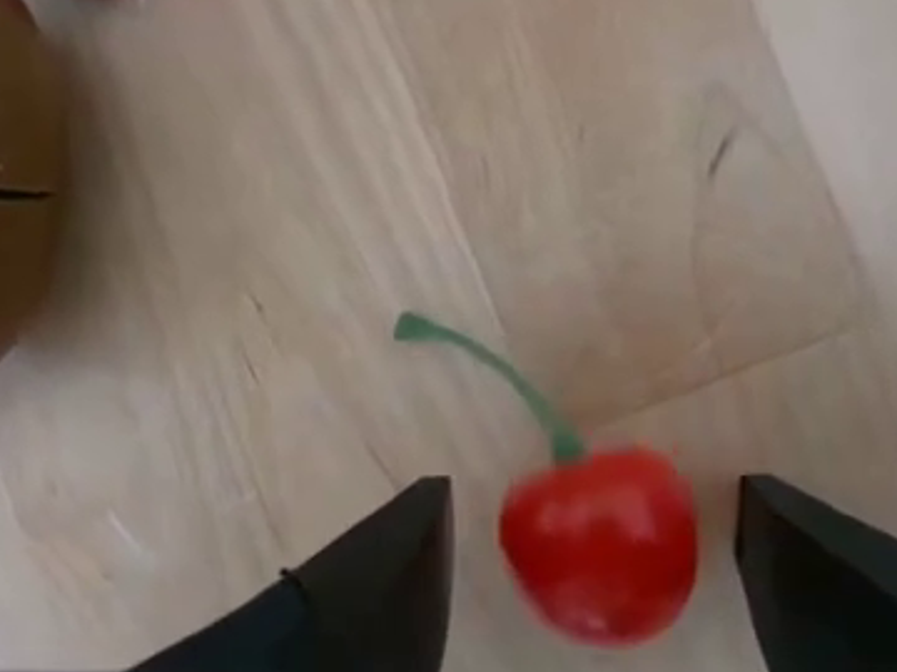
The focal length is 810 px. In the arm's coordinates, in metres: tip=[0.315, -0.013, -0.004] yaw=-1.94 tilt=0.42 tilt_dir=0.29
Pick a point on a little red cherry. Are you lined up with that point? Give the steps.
Little red cherry: at (594, 536)
Where the gripper would land: (595, 509)
Offset right in the picture ≈ 0.002 m
Offset up in the picture ≈ -0.002 m
Picture right, in the arm's axes = (cos(yaw), sin(yaw)) = (cos(-1.94), sin(-1.94)) = (-0.361, -0.933)
Picture up, in the arm's axes = (-sin(yaw), cos(yaw)) = (0.933, -0.361)
Move = offset right * picture right + offset up * picture up = 0.002 * (-0.361, -0.933) + (-0.002) * (0.933, -0.361) = (-0.003, -0.001) m
New position = tip + move = (0.315, -0.013) + (-0.003, -0.001) = (0.312, -0.014) m
Length of the move = sqrt((-0.003)^2 + (-0.001)^2) = 0.003 m
Lined up (within 0.02 m)? 0.003 < 0.02, so yes
